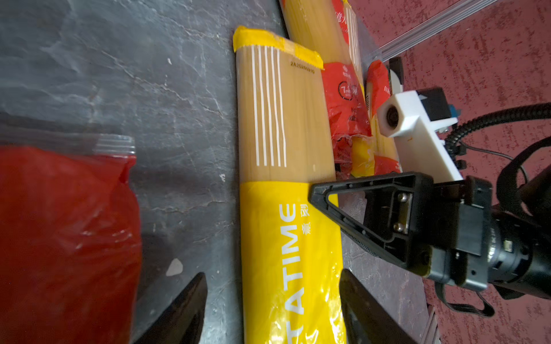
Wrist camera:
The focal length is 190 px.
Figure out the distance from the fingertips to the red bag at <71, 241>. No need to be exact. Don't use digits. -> three inches
